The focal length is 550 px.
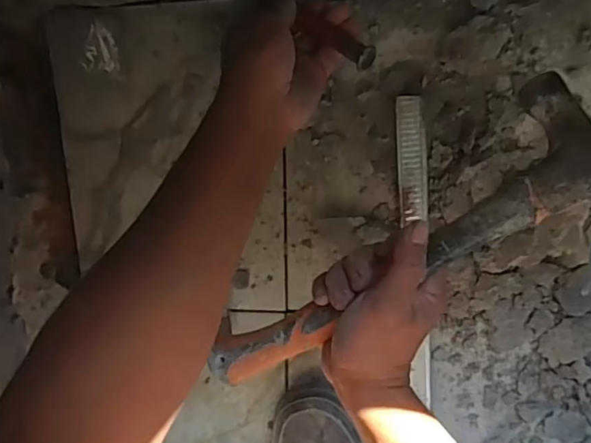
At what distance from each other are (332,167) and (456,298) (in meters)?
0.175

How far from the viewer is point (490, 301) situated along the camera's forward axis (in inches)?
20.12

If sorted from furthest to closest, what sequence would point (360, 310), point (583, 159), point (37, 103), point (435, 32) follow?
point (37, 103) > point (435, 32) > point (360, 310) > point (583, 159)

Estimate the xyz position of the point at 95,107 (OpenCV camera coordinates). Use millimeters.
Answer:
(-202, -115, 562)

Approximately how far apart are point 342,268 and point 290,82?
13.5cm

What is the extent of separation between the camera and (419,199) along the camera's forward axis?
50.6 cm

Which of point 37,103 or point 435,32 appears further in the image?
point 37,103

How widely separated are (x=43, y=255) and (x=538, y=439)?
20.71 inches

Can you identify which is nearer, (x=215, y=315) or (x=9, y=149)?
(x=215, y=315)

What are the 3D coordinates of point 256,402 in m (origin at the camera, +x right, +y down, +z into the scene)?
(-0.041, 0.192, 0.581)

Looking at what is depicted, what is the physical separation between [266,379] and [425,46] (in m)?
0.371

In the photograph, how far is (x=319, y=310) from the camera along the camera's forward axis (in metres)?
0.395

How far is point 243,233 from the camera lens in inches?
13.80

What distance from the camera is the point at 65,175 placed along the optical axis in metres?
0.589

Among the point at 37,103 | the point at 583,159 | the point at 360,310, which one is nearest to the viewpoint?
the point at 583,159

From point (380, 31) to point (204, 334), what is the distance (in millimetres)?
334

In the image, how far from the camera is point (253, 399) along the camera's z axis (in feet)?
1.909

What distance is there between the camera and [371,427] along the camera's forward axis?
347mm

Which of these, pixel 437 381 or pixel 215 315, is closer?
pixel 215 315

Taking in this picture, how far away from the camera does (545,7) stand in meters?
0.477

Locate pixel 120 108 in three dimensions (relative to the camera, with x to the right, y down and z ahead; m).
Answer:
(-0.176, -0.114, 0.561)

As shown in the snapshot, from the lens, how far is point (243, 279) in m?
0.565

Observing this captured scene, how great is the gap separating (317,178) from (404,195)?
87mm
